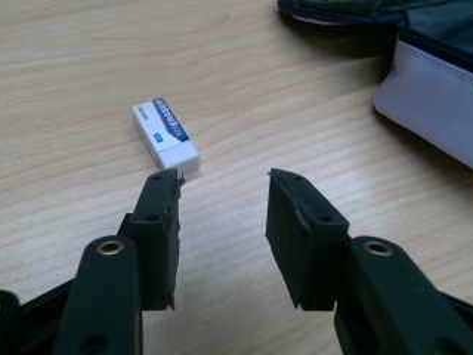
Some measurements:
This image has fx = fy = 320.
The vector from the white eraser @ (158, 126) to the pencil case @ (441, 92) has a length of 13cm.
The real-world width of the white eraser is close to 2cm.
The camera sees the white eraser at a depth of 15cm.
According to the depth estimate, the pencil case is 14cm from the camera.
